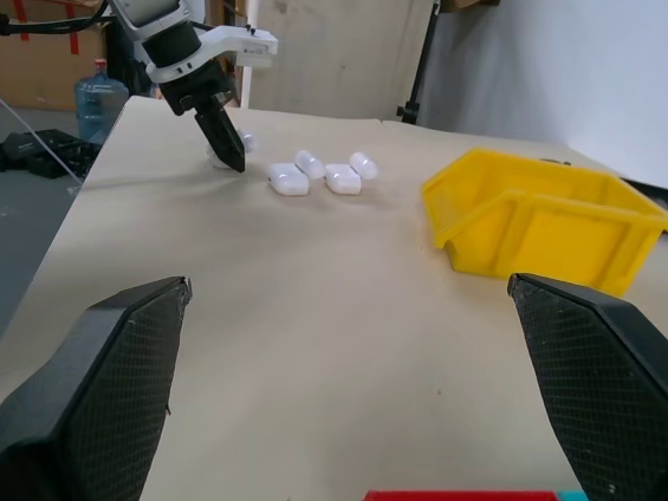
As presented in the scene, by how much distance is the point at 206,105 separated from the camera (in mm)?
435

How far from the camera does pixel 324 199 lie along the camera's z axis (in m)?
0.471

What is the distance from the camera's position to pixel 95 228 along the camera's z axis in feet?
1.131

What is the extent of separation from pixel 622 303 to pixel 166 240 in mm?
321

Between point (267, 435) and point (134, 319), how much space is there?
154 millimetres

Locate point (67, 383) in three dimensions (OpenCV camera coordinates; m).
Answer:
(-0.035, 0.017, 0.059)

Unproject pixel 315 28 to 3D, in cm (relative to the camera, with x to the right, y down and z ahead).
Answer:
(-4.5, -51.9, 109.6)

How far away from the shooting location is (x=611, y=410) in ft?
0.225

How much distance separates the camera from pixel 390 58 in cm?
117.1

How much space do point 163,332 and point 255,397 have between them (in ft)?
0.506

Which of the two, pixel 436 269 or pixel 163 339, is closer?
pixel 163 339

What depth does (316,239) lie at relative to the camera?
0.391 meters

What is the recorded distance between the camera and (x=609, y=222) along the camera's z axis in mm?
357

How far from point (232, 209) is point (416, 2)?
0.936 meters

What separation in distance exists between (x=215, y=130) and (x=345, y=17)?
2.585ft

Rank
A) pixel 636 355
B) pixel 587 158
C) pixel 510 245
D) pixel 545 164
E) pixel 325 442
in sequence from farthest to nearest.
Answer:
pixel 587 158, pixel 545 164, pixel 510 245, pixel 325 442, pixel 636 355

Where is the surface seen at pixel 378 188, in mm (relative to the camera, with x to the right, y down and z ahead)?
(50, -69, 525)

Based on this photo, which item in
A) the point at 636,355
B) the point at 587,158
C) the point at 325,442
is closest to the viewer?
the point at 636,355

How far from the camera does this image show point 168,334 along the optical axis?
8.7 cm

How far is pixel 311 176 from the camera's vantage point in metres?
0.465

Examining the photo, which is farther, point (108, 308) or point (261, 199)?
point (261, 199)

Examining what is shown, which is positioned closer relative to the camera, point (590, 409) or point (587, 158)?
point (590, 409)

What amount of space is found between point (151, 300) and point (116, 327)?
0.44 inches
